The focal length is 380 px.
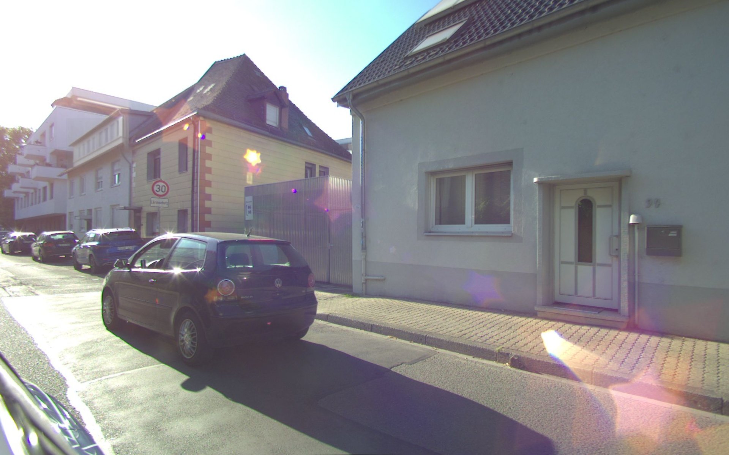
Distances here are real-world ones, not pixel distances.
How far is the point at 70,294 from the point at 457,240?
756 centimetres

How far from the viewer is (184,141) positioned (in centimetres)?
1689

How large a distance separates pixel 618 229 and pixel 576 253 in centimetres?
69

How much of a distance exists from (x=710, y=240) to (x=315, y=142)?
61.3ft

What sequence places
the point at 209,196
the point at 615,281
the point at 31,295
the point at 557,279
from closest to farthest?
the point at 615,281, the point at 557,279, the point at 31,295, the point at 209,196

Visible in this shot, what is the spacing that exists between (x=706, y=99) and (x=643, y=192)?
4.28 feet

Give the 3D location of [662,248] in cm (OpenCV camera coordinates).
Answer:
(414, 29, 517)

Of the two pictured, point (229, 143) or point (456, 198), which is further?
point (229, 143)

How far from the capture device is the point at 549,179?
246 inches

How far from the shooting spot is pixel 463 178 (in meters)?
7.82

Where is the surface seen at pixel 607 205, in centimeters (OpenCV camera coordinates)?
(385, -31, 586)

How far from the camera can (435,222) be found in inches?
302

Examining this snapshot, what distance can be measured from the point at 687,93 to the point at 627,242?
201 cm

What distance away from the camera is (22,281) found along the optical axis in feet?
30.6

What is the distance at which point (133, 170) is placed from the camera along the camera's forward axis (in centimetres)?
2059

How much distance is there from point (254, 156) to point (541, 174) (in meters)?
14.3

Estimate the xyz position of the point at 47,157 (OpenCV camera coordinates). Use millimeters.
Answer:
(-31613, -6822, 38500)

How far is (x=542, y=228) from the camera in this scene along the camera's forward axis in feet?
20.3

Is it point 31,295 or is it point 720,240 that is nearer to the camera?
point 720,240

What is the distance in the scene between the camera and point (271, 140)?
61.7ft

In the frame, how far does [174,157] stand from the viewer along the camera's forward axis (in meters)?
16.8

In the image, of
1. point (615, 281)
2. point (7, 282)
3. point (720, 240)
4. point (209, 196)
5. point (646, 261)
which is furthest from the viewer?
point (209, 196)

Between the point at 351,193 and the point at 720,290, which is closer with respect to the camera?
the point at 720,290
